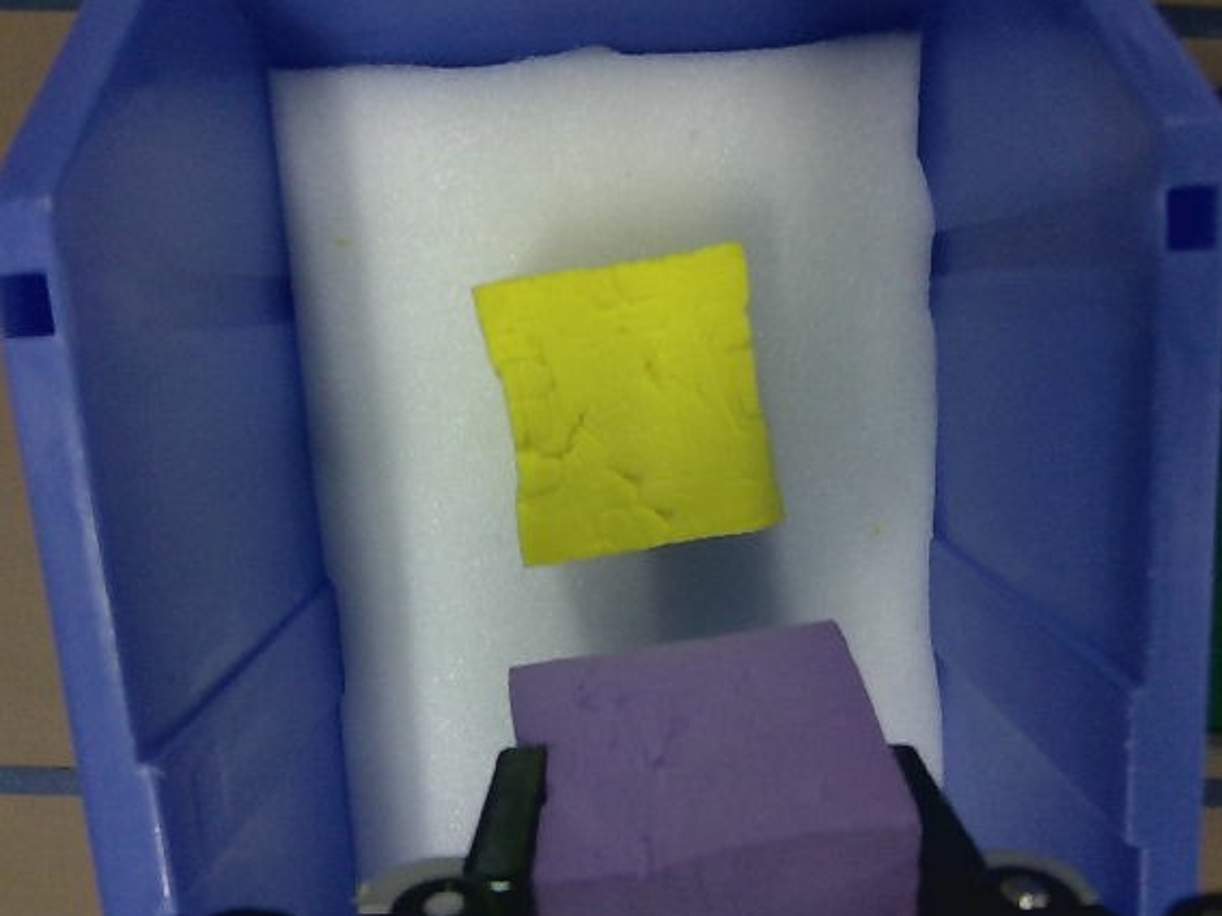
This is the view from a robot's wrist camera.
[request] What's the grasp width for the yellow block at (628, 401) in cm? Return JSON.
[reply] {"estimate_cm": 5.3}
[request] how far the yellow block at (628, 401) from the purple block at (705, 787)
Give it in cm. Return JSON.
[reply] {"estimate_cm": 9.2}
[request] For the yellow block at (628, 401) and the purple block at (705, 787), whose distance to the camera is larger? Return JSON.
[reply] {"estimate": "yellow block"}
